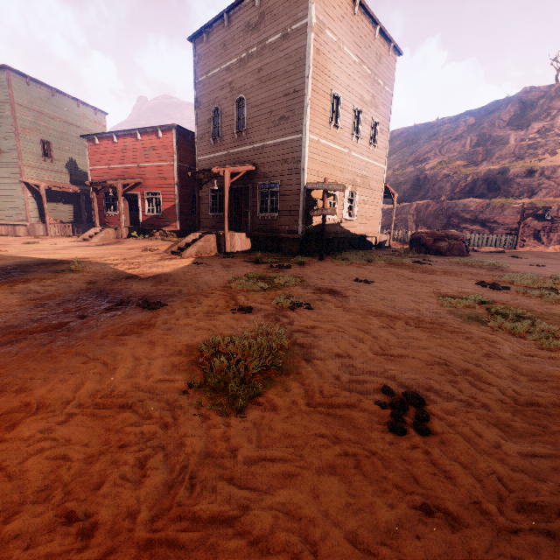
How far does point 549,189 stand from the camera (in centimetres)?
2230

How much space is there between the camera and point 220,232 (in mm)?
13156

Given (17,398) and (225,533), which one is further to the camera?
(17,398)

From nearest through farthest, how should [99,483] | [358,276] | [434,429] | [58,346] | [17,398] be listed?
[99,483], [434,429], [17,398], [58,346], [358,276]

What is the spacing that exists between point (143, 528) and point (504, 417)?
9.34 feet

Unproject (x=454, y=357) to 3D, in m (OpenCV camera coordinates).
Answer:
(2.23, 0.99, 3.58)

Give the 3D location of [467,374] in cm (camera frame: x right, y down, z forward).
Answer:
(213, 108, 318)

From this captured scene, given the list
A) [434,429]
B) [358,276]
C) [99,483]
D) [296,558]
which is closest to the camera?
[296,558]

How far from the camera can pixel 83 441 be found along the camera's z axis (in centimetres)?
205

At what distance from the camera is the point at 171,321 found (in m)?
4.43

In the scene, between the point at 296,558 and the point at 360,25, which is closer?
the point at 296,558

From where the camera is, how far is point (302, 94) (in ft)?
36.4

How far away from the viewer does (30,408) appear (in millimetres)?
2391

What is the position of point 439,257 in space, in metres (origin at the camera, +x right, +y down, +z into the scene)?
(7.95, -1.11, 13.94)

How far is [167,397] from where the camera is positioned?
2561 mm

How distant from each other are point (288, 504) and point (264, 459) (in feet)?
1.16

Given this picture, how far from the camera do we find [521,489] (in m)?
1.77

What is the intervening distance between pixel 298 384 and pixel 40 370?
8.94ft

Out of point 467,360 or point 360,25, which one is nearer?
point 467,360

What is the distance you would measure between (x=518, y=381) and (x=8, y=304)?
7.79 metres

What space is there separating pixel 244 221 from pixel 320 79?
31.9 ft

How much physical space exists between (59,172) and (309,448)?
28.9m

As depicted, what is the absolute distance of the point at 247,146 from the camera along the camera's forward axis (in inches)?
532
